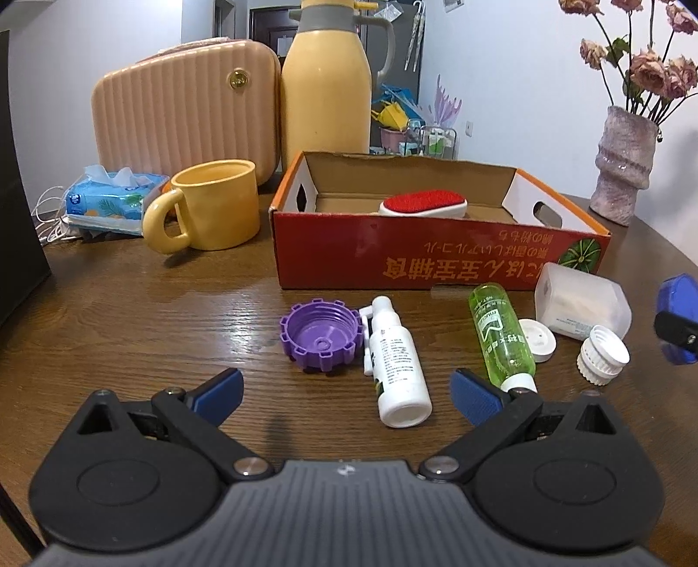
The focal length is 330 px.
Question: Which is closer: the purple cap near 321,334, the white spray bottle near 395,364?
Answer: The white spray bottle

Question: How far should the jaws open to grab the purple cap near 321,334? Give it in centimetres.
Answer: 5.1 centimetres

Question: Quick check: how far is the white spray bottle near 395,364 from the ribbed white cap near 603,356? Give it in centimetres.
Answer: 15.7 centimetres

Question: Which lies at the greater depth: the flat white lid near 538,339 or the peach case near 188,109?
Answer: The peach case

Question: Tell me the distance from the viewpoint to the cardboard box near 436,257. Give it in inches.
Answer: 10.1 inches

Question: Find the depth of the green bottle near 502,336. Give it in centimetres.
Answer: 19.4 centimetres

